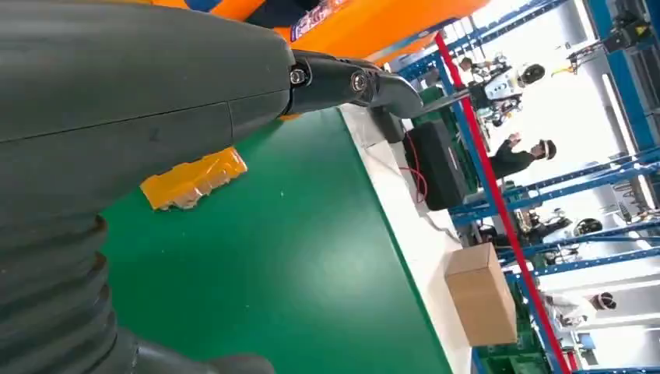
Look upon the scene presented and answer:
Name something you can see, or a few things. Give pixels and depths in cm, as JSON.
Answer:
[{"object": "bottle", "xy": [366, 26], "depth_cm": 28.3}]

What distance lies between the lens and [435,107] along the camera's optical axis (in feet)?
7.112

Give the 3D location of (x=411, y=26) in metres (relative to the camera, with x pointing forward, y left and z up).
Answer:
(0.284, -0.065, 0.139)

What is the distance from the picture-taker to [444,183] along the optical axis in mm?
944

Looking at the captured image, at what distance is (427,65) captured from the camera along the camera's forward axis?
2.246 meters

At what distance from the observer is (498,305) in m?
0.857

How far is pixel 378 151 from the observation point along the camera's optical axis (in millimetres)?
715

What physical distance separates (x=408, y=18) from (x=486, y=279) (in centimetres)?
77.3

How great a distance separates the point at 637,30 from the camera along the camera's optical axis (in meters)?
2.867

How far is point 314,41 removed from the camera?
0.305 meters

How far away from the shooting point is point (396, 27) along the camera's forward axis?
283 mm

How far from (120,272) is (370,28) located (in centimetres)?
27.5

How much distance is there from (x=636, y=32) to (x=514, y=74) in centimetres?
95.4

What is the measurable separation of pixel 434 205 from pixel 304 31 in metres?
0.759

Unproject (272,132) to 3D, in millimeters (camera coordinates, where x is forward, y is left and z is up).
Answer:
(454, 86, 77)
